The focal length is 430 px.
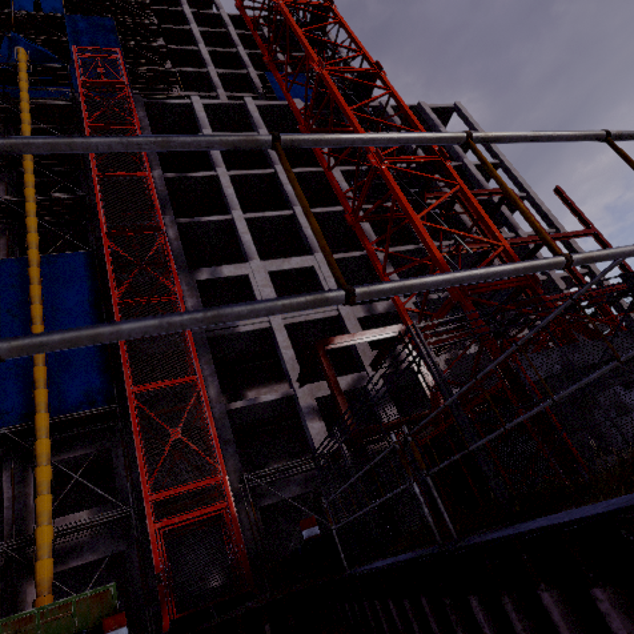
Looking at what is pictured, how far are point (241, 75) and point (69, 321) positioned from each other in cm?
3596

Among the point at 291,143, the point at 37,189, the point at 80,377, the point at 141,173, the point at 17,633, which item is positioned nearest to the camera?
the point at 291,143

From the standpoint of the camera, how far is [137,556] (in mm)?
13406

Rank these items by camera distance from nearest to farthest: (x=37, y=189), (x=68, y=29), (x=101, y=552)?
(x=101, y=552) < (x=37, y=189) < (x=68, y=29)

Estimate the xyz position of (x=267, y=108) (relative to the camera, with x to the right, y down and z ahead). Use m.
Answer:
(-3.98, -16.29, 34.52)

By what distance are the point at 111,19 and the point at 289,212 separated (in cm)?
2895

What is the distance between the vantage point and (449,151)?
36.9 m

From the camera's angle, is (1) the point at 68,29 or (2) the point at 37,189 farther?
(1) the point at 68,29

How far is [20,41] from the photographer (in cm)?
3359

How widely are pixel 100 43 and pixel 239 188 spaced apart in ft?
68.4

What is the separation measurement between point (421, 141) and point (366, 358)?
69.6 ft

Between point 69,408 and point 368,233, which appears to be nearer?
point 69,408

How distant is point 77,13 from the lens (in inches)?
1650

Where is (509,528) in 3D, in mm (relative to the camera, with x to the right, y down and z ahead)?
(1989, 2195, 4355)

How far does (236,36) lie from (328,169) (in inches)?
1585

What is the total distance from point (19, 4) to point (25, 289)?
34.8 metres

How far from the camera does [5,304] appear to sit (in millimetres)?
17308

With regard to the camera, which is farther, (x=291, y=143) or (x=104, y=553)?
(x=104, y=553)

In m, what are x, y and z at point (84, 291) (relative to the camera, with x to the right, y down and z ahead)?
(-10.26, -1.10, 18.55)

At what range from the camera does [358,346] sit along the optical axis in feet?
73.8

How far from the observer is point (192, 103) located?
31591 millimetres

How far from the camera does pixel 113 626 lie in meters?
9.86

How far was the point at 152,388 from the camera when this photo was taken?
15.7 m
